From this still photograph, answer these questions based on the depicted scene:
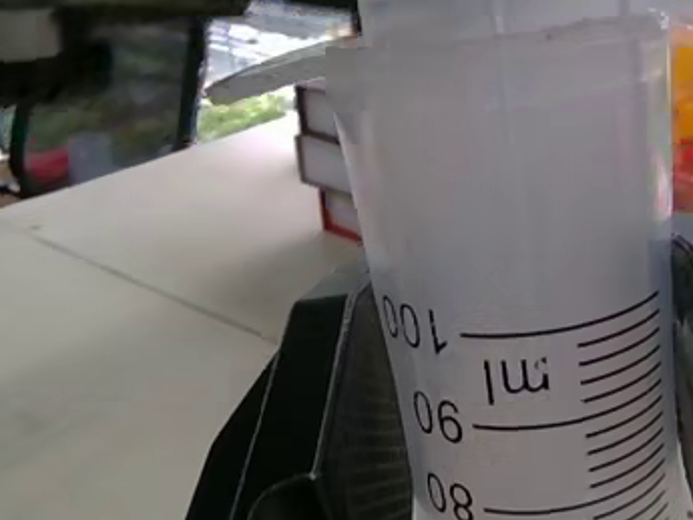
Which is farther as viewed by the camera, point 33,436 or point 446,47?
point 33,436

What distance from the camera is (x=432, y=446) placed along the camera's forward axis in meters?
0.09

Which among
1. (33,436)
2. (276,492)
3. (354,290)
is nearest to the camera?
(276,492)

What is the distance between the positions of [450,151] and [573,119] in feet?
0.04

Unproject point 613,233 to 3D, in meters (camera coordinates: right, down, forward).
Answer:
(0.026, -0.003, 0.075)

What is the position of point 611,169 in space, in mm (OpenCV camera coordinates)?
(25, -9, 73)

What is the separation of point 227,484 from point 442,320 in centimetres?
2.6

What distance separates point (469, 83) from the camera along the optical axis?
0.07 m

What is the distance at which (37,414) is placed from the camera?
0.38 meters

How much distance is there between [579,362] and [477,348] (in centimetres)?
1.0

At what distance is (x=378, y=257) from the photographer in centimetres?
8.5

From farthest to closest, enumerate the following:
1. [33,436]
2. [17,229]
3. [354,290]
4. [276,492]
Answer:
[17,229] → [33,436] → [354,290] → [276,492]

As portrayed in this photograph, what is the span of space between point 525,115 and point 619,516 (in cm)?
4.6

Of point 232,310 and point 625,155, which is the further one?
point 232,310

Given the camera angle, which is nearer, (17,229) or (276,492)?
(276,492)

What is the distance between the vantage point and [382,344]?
9.1 centimetres

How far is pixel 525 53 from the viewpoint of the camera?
0.07 m

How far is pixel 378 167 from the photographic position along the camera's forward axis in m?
0.08

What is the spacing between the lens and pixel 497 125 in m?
0.07

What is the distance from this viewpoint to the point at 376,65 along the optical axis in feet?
0.25

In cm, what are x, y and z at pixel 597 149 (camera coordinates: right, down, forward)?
(2.4, -1.0, 7.2)

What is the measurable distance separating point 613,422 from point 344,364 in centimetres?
2.9
